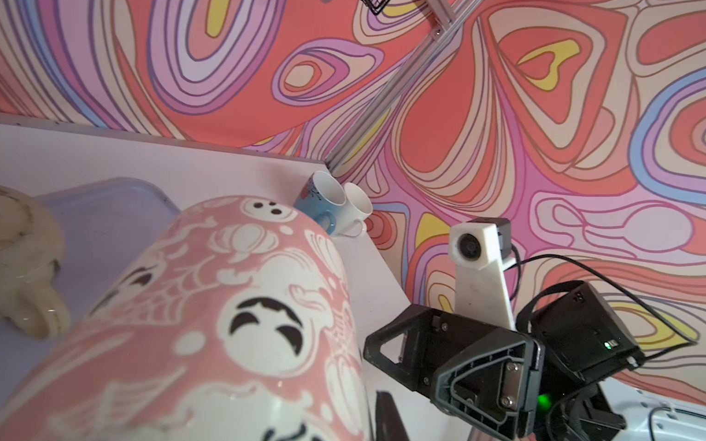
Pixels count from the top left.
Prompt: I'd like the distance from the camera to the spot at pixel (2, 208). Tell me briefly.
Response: 257 millimetres from the camera.

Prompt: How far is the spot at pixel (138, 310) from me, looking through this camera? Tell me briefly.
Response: Its depth is about 64 millimetres.

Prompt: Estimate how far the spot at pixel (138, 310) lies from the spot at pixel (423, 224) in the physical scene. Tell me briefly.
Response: Best guess: 778 millimetres.

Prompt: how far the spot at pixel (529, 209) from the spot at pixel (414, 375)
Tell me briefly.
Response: Around 550 millimetres, point to point.

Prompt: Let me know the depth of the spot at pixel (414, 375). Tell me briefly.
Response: Its depth is about 253 millimetres.

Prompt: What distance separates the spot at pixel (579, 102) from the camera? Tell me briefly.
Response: 609 millimetres.

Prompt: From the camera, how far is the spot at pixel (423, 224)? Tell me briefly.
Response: Roughly 807 millimetres.

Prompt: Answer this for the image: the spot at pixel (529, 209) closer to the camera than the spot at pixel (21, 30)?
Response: No

